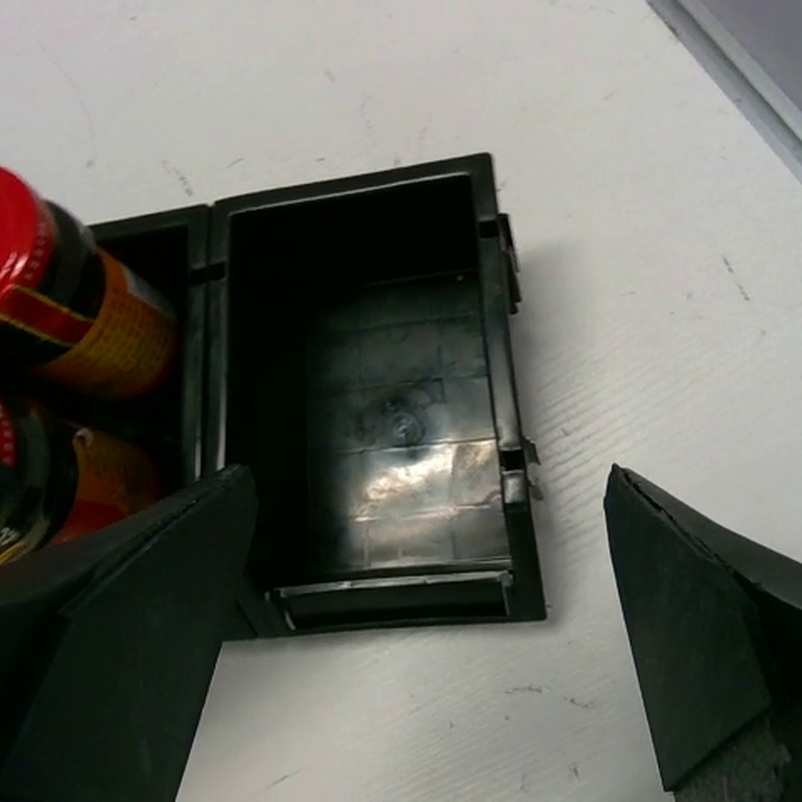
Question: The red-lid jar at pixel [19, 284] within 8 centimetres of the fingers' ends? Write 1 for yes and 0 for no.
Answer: 0

